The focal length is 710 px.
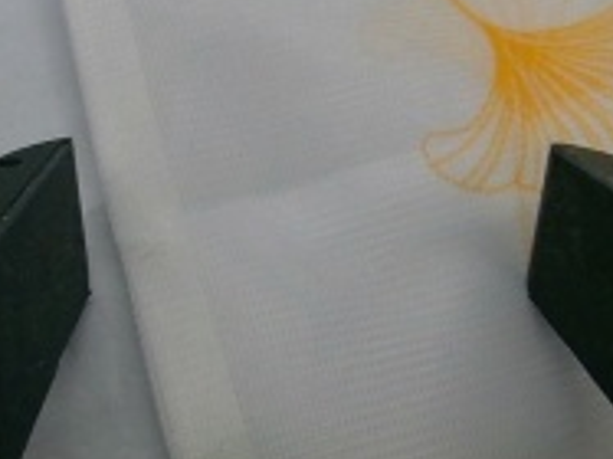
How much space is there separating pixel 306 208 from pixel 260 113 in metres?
0.020

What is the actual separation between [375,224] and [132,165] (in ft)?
0.148

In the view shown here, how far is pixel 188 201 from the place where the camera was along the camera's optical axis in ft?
0.415

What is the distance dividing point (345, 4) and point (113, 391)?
8.7cm

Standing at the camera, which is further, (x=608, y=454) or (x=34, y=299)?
(x=608, y=454)

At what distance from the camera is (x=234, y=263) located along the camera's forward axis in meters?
0.123

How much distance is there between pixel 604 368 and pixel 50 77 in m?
0.107

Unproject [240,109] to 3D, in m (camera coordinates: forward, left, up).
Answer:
(0.132, 0.012, 0.022)

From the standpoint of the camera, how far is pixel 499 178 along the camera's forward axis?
0.134 m

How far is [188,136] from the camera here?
0.130 m

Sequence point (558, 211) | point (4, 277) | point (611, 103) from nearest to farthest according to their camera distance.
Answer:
point (4, 277)
point (558, 211)
point (611, 103)

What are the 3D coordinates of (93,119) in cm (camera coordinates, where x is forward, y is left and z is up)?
(13.0, 4.0, 2.1)

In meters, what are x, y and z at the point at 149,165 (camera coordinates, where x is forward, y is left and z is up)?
(0.128, 0.029, 0.012)

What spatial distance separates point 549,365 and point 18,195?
8.7 cm

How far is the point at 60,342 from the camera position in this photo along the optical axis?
0.298ft

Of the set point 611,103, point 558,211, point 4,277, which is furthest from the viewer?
point 611,103

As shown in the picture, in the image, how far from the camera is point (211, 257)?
123 mm

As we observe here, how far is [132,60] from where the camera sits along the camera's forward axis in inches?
5.28

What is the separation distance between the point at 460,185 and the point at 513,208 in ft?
0.034

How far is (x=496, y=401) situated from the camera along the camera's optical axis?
12.3 centimetres

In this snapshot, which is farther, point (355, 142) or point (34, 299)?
point (355, 142)

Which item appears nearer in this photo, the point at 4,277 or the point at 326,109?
the point at 4,277

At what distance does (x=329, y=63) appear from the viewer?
0.453 ft
